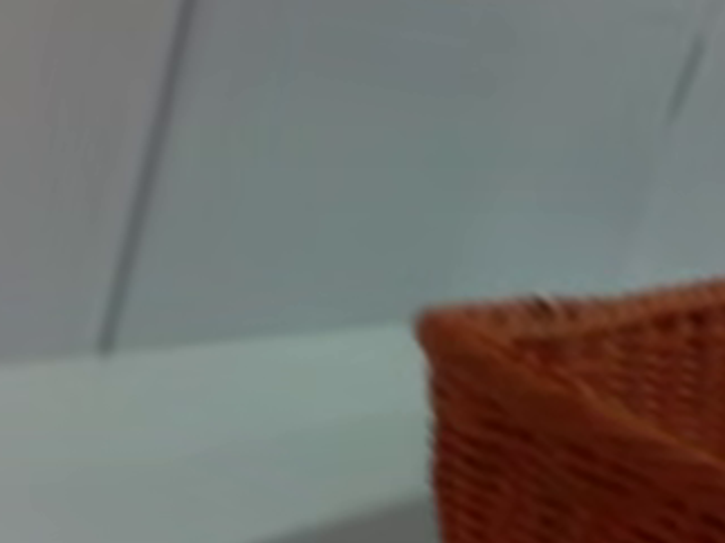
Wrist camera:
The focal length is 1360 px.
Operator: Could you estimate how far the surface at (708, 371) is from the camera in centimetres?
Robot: 48.2 centimetres.
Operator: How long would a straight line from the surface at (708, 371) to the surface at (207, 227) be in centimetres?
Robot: 19.2 centimetres.
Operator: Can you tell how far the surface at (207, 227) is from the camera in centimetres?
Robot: 52.7 centimetres.
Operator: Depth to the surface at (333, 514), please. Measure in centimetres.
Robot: 45.6 centimetres.
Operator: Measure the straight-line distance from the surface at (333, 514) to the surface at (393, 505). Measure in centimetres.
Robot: 3.0 centimetres.
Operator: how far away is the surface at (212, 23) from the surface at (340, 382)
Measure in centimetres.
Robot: 16.7 centimetres.
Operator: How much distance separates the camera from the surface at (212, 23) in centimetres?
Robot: 48.4 centimetres.
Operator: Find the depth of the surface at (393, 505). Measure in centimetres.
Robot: 47.7 centimetres.
